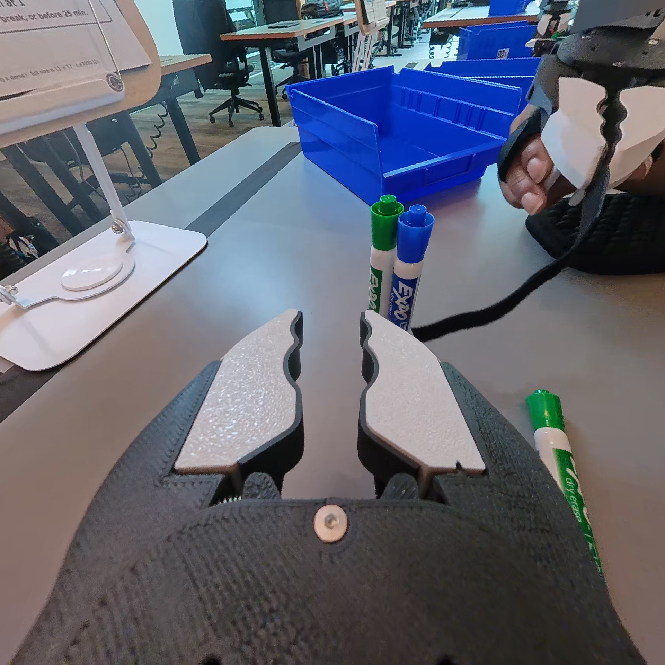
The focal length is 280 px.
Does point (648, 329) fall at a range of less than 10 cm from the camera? no
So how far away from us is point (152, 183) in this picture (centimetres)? 61
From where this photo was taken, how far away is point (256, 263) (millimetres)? 327
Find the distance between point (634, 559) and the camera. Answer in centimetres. 14
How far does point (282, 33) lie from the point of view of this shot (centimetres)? 231
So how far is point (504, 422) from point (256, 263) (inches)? 12
